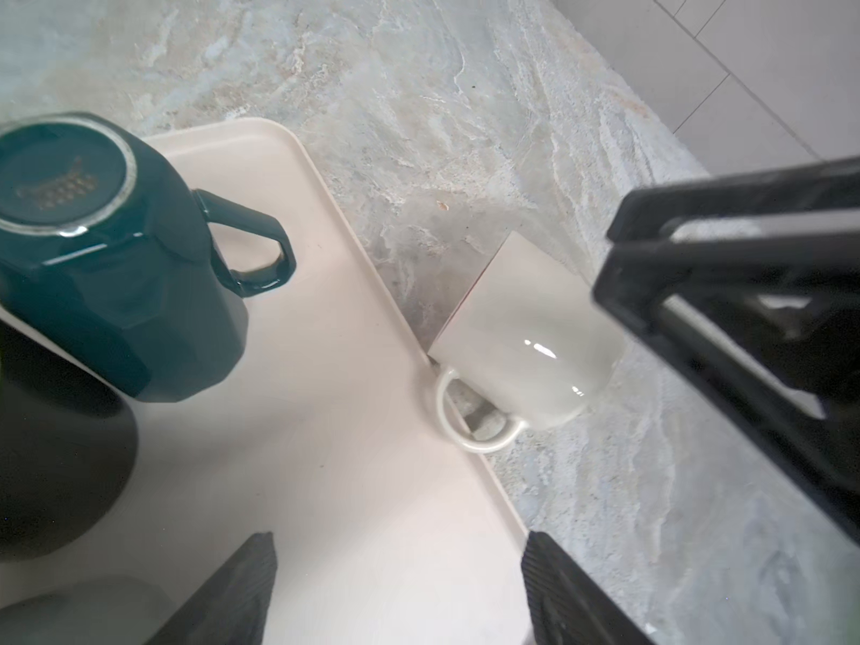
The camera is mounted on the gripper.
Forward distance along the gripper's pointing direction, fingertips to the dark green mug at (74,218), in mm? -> Approx. 51 mm
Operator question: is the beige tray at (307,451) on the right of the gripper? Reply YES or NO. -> NO
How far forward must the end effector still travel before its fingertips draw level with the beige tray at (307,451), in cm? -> Approx. 9.2 cm
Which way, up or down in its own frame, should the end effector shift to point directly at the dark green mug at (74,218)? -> Up
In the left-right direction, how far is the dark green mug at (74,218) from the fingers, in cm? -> Left: 9.9 cm
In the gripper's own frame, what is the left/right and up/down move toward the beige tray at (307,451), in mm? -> Left: 53 mm, down: 56 mm
